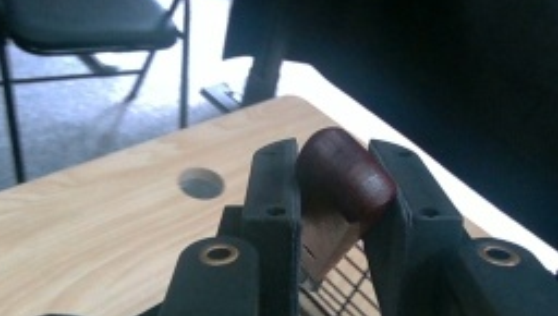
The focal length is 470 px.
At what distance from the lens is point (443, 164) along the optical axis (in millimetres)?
1424

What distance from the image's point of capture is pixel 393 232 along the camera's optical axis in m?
0.083

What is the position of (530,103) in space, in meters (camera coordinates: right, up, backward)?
(0.658, 0.142, -1.220)

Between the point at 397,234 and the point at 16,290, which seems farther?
the point at 16,290

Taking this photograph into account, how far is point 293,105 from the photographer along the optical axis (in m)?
0.681

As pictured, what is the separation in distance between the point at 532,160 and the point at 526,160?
16 mm

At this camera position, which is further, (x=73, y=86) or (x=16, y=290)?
(x=73, y=86)

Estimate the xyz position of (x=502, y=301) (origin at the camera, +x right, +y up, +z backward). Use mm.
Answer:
(29, -19, -60)

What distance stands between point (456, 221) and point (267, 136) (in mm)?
536

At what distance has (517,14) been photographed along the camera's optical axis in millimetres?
1189

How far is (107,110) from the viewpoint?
1.499m

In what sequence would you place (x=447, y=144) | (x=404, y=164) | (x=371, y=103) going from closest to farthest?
(x=404, y=164) < (x=447, y=144) < (x=371, y=103)

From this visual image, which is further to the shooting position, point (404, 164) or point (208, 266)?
point (404, 164)

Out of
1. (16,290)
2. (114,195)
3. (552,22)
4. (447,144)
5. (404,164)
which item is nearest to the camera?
(404,164)

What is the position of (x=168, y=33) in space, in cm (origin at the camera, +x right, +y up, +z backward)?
(-26.2, 29.6, -114.0)

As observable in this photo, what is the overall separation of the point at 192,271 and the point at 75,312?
0.347m

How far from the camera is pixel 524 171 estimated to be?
4.163 feet

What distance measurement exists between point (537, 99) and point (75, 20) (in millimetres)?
1130

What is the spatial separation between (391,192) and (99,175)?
1.460 ft

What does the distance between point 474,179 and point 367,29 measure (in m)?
0.565

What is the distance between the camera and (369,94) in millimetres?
1536

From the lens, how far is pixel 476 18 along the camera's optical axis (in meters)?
1.260

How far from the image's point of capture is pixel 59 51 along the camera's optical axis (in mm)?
1011
